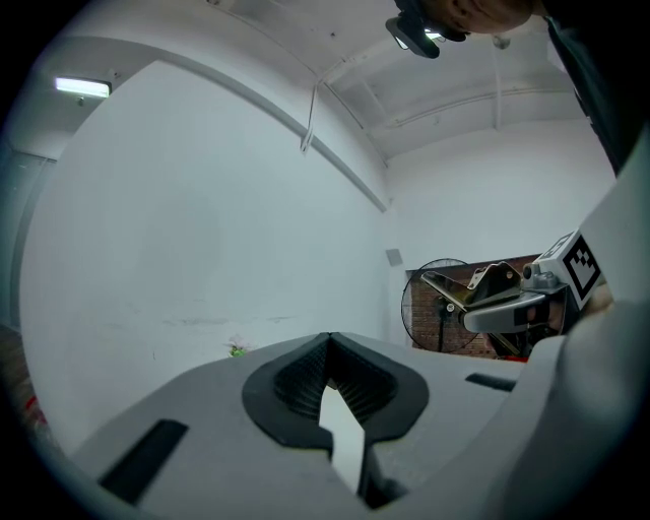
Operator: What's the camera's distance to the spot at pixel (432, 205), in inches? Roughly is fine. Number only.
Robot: 59
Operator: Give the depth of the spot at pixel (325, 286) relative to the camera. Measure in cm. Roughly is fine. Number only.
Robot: 86
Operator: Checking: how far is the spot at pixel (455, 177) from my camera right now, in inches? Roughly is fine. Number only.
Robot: 54
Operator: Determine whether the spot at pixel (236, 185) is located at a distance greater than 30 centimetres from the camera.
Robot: yes
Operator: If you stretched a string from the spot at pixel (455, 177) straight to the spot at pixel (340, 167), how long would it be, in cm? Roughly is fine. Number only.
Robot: 144
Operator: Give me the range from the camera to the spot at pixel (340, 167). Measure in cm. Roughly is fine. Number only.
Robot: 114
